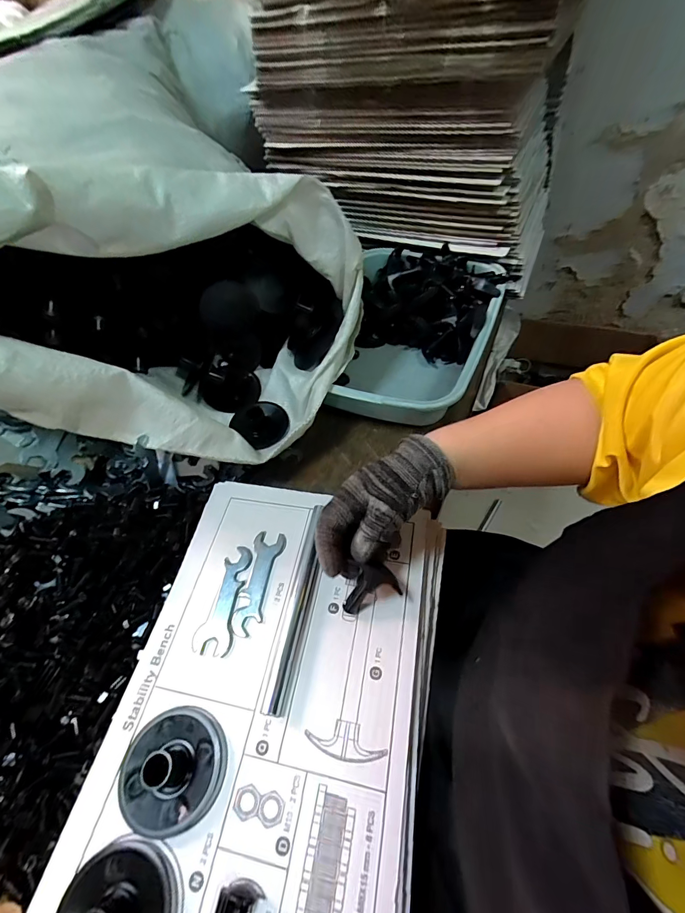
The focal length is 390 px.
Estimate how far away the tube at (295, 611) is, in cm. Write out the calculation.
Edges: (321, 508), (270, 715)
Actual size across the view ~ 18.8 cm
Apparent size = sqrt((321 - 270)**2 + (715 - 508)**2) = 213 px
Depth = focal length * actual size / apparent size = 390 * 18.8 / 213 = 34.4 cm
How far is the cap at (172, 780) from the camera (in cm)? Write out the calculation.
Edges: (174, 709), (174, 836)
Actual size across the view ~ 8.9 cm
Apparent size = 836 - 709 = 127 px
Depth = focal length * actual size / apparent size = 390 * 8.9 / 127 = 27.3 cm
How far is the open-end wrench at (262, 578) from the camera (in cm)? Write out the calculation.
Edges: (266, 533), (237, 636)
Actual size across the view ~ 9.8 cm
Apparent size = sqrt((266 - 237)**2 + (636 - 533)**2) = 107 px
Depth = focal length * actual size / apparent size = 390 * 9.8 / 107 = 35.7 cm
